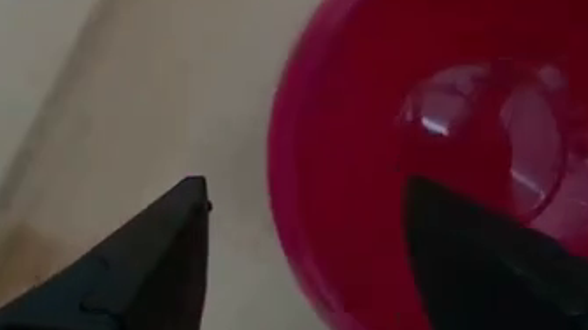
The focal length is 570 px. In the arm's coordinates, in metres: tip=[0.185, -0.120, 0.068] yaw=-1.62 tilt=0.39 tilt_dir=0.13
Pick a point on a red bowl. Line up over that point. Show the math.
Red bowl: pixel (534, 62)
Spot straight below the gripper: (313, 164)
Error right in the image ≈ 0.069 m
Error up in the image ≈ 0.032 m
Image right, in the arm's axes = (cos(yaw), sin(yaw)) = (cos(-1.62), sin(-1.62)) = (-0.049, -0.999)
Image up, in the arm's axes = (-sin(yaw), cos(yaw)) = (0.999, -0.049)
Move = error right * image right + error up * image up = 0.069 * (-0.049, -0.999) + 0.032 * (0.999, -0.049) = (0.029, -0.070) m
Target = tip + move = (0.185, -0.120) + (0.029, -0.070) = (0.214, -0.190) m
Distance to move = sqrt(0.029^2 + (-0.070)^2) = 0.076 m
Lined up to begin with (within 0.02 m)? 0.076 >= 0.02, so no
